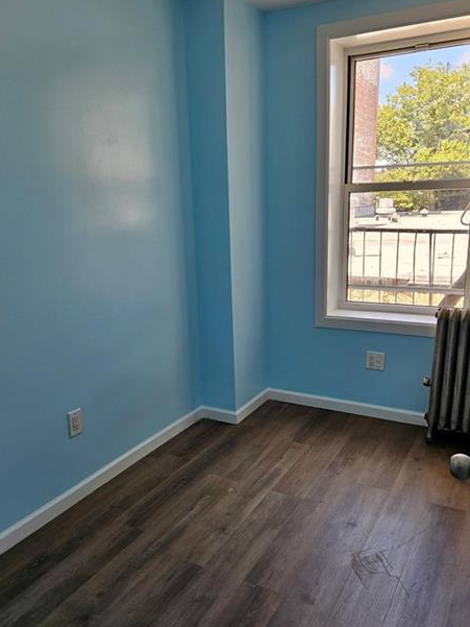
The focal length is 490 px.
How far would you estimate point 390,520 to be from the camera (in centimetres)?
219

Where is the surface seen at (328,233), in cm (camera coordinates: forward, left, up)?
(315, -60, 51)

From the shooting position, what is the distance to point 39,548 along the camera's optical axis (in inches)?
80.8

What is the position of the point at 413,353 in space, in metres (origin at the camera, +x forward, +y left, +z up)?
(3.03, -1.10, -0.25)

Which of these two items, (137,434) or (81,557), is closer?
(81,557)

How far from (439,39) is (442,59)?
0.36 feet

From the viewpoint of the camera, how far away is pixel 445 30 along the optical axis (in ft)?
8.96

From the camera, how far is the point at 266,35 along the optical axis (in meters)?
3.09

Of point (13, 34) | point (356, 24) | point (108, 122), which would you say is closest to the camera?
point (13, 34)

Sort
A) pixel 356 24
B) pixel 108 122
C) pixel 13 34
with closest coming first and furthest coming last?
pixel 13 34, pixel 108 122, pixel 356 24

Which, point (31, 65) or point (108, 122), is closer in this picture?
point (31, 65)

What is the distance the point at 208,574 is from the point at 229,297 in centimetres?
158

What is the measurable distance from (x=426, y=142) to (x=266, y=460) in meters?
2.06

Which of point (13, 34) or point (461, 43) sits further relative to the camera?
point (461, 43)

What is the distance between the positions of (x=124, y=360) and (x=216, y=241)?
0.92 metres

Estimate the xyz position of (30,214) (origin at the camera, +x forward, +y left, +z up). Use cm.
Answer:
(202, 84, 40)

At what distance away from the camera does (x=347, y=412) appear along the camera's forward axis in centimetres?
329

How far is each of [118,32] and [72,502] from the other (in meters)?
2.26

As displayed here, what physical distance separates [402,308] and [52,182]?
7.25 ft

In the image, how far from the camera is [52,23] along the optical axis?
2057 mm

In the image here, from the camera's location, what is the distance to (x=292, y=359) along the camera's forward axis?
11.2 feet

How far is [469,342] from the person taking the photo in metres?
2.70

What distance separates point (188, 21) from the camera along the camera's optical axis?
9.10 ft
